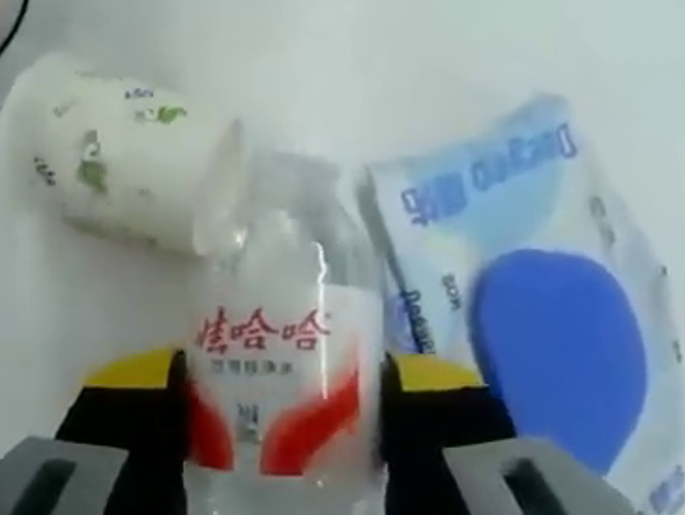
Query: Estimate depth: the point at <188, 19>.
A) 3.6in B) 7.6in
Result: B
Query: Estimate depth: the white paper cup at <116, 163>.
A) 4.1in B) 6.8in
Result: A
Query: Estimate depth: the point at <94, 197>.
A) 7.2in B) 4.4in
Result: B
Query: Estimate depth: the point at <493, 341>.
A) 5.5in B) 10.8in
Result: A
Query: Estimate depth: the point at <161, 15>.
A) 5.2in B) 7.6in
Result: B
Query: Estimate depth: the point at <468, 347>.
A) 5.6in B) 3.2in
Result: A
